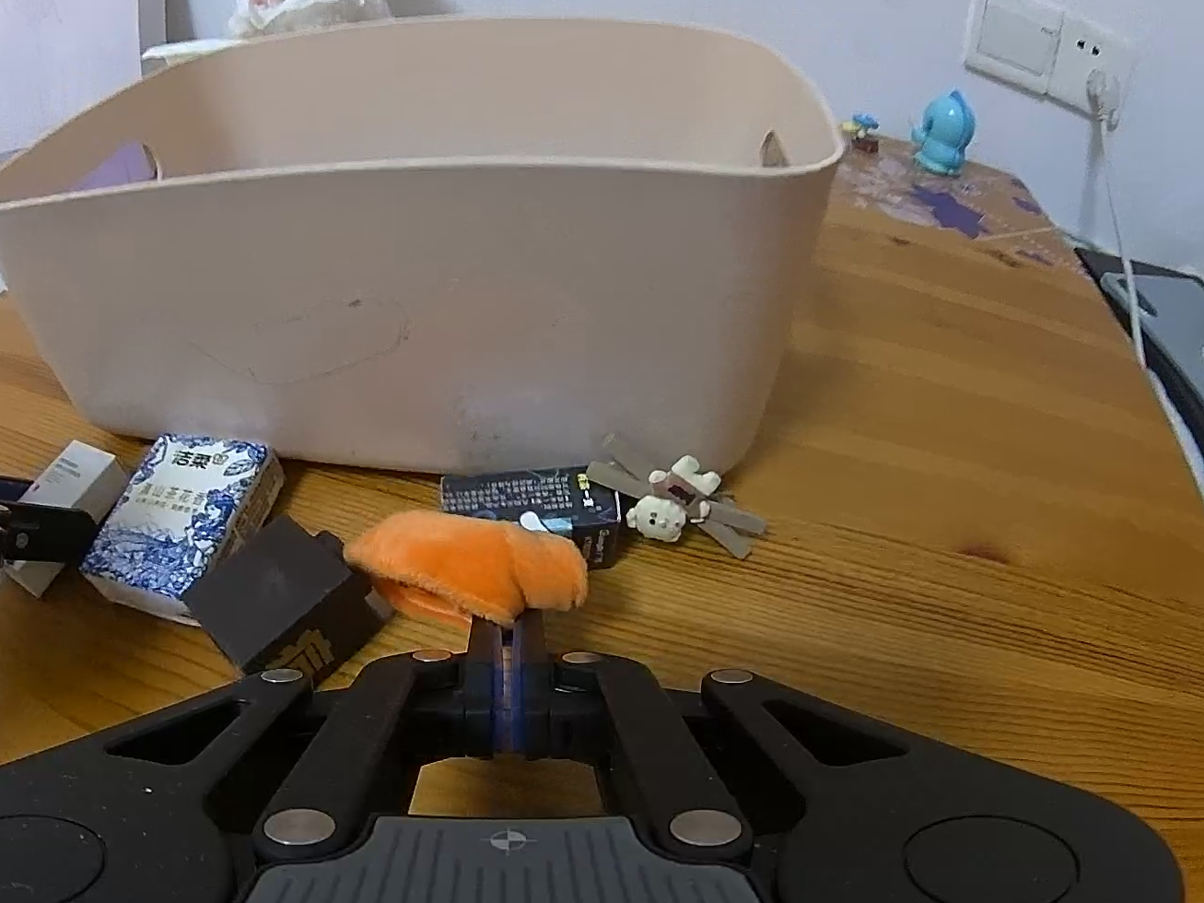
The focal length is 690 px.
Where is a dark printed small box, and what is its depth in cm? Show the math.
Position in the image: (559, 501)
Endpoints: (476, 475), (622, 531)
Apparent span = sqrt((622 - 476)^2 + (531 - 475)^2) = 156 px
Physical span ≈ 4.7 cm
Distance from the camera = focal length * physical span / apparent span = 690 * 4.7 / 156 = 20.8 cm
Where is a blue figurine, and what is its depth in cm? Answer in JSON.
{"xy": [949, 123], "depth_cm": 41.2}
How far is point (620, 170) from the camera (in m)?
0.134
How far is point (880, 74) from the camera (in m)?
0.467
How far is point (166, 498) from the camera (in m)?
0.208
